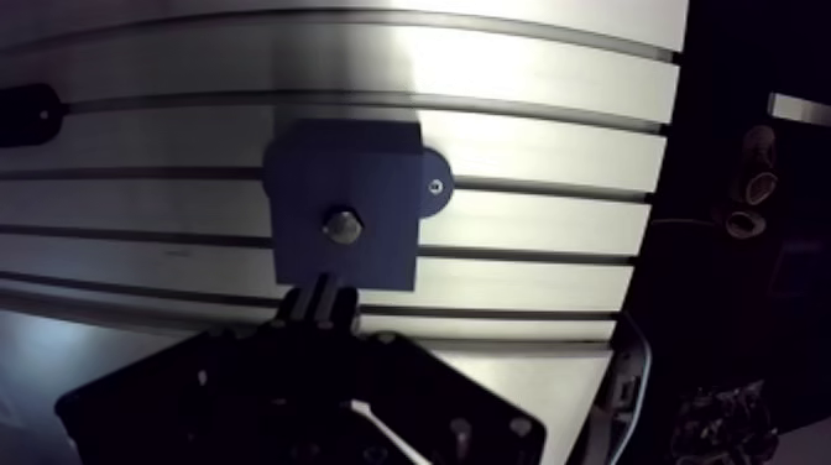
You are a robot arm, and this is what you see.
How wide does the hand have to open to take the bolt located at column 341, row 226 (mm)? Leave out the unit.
17
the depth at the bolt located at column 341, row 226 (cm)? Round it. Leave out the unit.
23
